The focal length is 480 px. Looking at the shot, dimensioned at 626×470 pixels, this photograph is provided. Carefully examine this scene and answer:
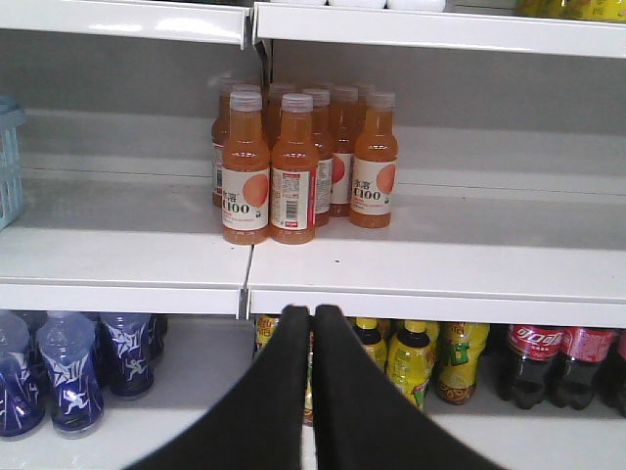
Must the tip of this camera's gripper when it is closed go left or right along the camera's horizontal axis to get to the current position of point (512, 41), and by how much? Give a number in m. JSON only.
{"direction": "right", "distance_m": 0.185}

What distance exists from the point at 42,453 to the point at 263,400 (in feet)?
2.52

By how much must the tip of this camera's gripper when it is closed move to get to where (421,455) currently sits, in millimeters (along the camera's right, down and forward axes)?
(14, -1, -60)

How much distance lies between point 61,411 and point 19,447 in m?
0.08

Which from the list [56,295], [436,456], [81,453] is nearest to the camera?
[436,456]

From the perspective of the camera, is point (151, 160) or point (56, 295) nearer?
point (56, 295)

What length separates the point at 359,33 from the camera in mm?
445

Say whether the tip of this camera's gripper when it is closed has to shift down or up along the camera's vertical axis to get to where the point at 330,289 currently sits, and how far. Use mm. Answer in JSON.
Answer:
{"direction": "down", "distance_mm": 52}

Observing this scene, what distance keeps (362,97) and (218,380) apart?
0.53 meters

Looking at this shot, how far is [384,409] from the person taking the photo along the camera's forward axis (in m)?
0.07

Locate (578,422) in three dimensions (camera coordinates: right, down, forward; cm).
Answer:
(43.5, 33.1, 79.4)

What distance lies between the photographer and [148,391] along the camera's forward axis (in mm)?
800

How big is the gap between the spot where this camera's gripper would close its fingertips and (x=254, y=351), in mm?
769

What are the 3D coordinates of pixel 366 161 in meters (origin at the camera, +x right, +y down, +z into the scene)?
(0.079, -0.083, 0.695)

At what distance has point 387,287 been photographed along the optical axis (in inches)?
22.65

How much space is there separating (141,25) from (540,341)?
2.293 ft

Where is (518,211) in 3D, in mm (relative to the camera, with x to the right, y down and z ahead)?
(356, -14, 835)

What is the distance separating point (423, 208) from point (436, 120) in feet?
0.50

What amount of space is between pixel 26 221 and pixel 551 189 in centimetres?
85.8

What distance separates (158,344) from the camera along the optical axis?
84.8 cm

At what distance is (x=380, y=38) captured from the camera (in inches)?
17.49

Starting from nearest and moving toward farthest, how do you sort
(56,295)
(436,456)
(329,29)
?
(436,456)
(329,29)
(56,295)

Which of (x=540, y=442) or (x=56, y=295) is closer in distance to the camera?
(x=56, y=295)

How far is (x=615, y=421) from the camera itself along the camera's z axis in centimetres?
79.9

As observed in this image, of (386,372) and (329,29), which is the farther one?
(386,372)

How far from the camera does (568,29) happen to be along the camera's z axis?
0.45 m

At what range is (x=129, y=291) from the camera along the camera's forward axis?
1.796ft
